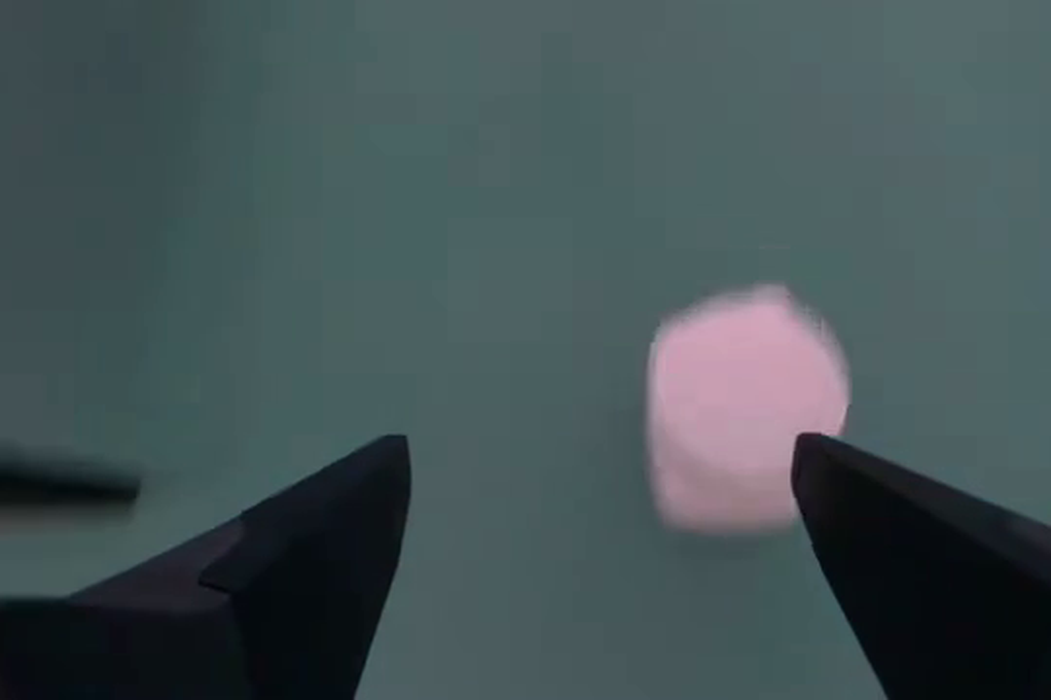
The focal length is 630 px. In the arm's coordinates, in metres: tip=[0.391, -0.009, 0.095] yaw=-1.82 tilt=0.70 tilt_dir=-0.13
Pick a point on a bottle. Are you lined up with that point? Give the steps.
Bottle: at (746, 432)
Going straight down, the gripper lands at: (611, 519)
Gap right in the image ≈ 0.027 m
Gap up in the image ≈ 0.008 m
Image right, in the arm's axes = (cos(yaw), sin(yaw)) = (cos(-1.82), sin(-1.82)) = (-0.247, -0.969)
Image up, in the arm's axes = (-sin(yaw), cos(yaw)) = (0.969, -0.247)
Move = gap right × image right + gap up × image up = 0.027 × (-0.247, -0.969) + 0.008 × (0.969, -0.247) = (0.001, -0.028) m
Target = tip + move = (0.391, -0.009) + (0.001, -0.028) = (0.392, -0.037) m
Length of the move = √(0.001² + (-0.028)²) = 0.028 m
Lined up (within 0.02 m)? 0.028 ≥ 0.02, so no
